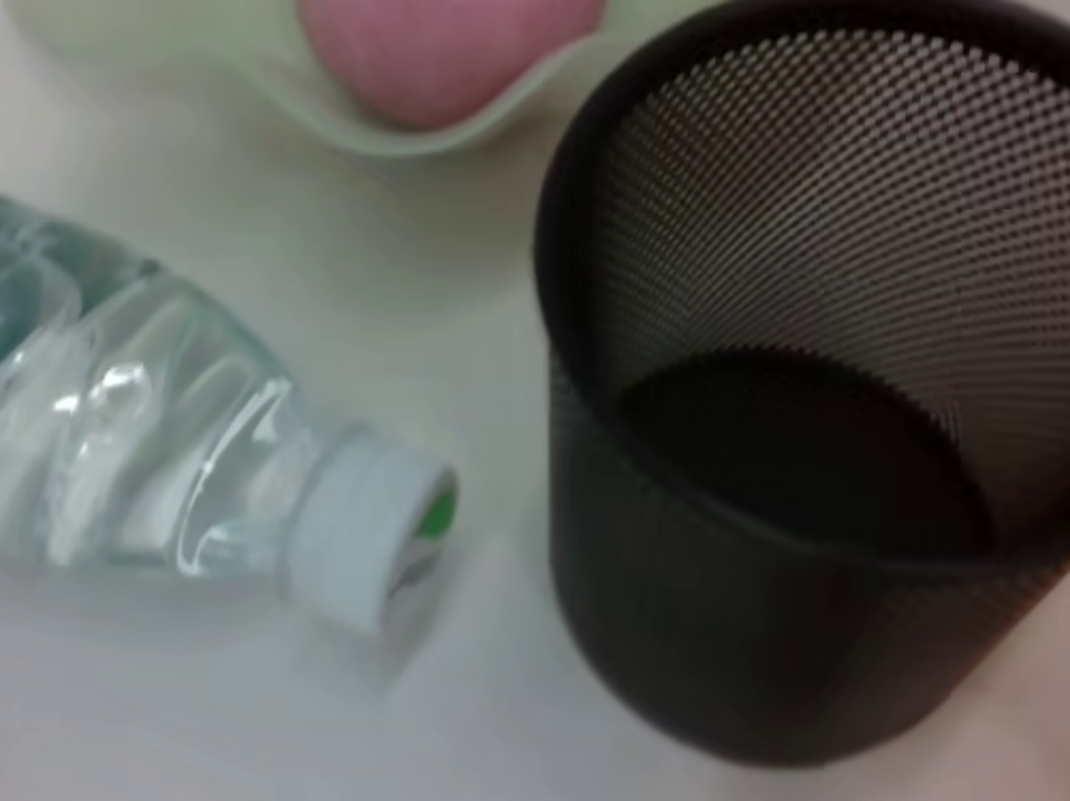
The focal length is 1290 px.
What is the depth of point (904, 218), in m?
0.204
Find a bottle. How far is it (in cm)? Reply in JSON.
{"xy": [13, 374], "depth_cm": 21.5}
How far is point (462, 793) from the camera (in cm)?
22.7
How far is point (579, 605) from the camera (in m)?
0.219
